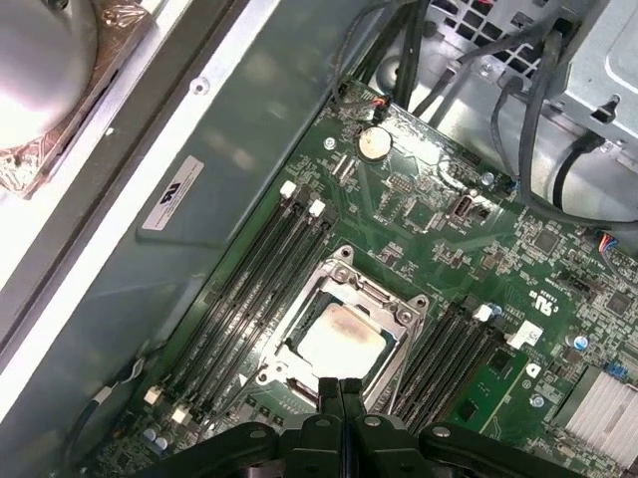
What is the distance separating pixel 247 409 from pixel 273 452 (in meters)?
0.152

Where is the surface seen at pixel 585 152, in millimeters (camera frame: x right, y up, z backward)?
(170, 57, -247)

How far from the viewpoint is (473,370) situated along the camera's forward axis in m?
0.237

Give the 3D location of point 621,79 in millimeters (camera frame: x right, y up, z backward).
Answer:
(128, 69, -164)

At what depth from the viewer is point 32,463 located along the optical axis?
175 mm

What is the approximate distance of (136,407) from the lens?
24.9 centimetres

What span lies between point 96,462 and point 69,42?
26.7 centimetres

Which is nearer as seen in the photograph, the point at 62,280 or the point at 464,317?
the point at 62,280

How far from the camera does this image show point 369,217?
9.73 inches

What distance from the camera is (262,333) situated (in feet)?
0.809

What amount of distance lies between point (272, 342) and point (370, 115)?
15.5 centimetres

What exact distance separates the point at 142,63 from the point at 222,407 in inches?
9.55

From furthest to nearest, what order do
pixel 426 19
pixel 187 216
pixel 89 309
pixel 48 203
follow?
1. pixel 48 203
2. pixel 426 19
3. pixel 187 216
4. pixel 89 309

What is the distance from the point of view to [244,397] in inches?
9.71

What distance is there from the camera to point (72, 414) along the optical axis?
184 mm

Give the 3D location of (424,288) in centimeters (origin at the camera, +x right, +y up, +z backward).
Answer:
(6.7, -2.8, -24.5)

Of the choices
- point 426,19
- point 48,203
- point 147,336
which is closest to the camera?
point 147,336

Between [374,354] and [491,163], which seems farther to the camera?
[491,163]

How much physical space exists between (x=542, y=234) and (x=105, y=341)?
0.247 m

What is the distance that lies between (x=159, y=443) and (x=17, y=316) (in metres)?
0.176

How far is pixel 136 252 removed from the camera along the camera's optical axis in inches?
5.49

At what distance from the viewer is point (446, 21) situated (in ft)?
0.820

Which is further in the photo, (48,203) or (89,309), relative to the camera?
(48,203)
